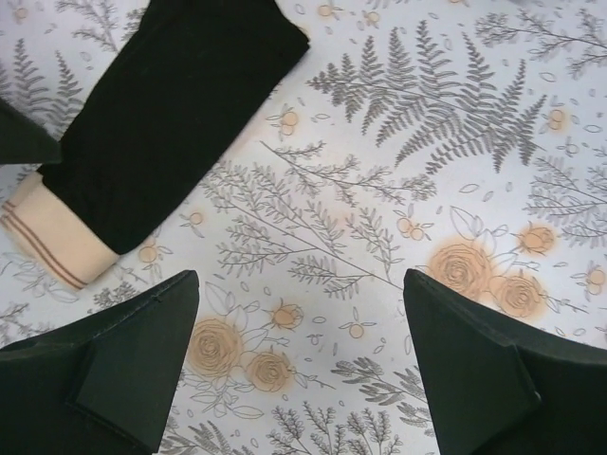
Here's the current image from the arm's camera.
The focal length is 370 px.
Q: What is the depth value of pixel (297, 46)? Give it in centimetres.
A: It's 24.1 centimetres away.
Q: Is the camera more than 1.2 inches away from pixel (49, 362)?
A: yes
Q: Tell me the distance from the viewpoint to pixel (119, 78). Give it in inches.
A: 9.3 inches from the camera.
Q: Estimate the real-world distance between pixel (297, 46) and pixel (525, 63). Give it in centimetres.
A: That's roughly 15.4 centimetres.
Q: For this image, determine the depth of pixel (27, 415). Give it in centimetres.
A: 6.0 centimetres from the camera.
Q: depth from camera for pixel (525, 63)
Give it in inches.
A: Close to 9.7 inches.
